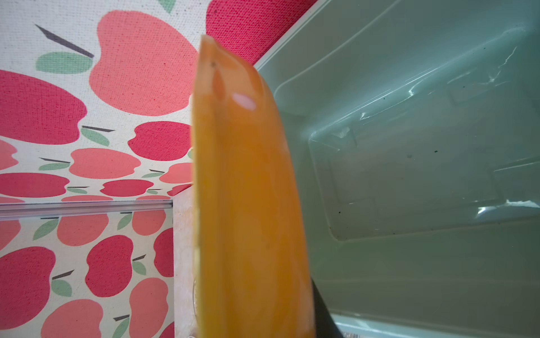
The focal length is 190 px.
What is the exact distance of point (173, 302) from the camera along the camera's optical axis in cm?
77.7

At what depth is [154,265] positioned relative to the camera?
772 mm

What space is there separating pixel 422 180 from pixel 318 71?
0.203 m

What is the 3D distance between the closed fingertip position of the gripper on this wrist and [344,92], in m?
0.244

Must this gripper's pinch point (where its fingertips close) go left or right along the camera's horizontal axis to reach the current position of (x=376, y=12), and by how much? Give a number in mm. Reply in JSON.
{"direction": "right", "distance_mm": 93}

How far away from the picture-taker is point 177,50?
250 mm

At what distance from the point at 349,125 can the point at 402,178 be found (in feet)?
0.373

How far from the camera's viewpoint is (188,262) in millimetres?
682

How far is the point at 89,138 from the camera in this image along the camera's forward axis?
375mm

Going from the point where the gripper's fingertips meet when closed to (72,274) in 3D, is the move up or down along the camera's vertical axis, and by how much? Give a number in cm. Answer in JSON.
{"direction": "down", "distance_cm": 29.0}

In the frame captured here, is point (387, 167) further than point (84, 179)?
No

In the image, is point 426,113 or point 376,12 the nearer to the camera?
point 376,12

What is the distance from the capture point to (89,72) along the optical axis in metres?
0.255

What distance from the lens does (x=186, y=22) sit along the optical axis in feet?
0.724

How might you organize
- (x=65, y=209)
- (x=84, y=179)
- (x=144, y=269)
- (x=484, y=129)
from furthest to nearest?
(x=144, y=269), (x=65, y=209), (x=84, y=179), (x=484, y=129)

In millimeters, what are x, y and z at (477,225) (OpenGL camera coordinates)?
(244, -72, -225)

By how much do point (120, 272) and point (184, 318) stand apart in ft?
0.930

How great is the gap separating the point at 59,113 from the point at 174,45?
241mm

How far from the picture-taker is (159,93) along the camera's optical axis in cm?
31.0

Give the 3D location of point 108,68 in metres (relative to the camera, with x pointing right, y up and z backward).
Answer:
(-0.223, 0.117, -0.255)

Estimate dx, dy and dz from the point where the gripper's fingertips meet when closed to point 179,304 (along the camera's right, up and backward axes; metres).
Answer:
(-0.346, -0.444, -0.602)

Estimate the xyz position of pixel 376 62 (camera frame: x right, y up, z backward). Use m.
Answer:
(0.123, 0.110, -0.224)

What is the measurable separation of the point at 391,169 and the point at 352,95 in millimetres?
120

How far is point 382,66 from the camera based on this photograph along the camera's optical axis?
232mm

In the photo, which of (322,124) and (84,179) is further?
(84,179)

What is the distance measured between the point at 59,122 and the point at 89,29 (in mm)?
213

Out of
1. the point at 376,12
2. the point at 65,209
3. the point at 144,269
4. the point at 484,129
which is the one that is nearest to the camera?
the point at 376,12
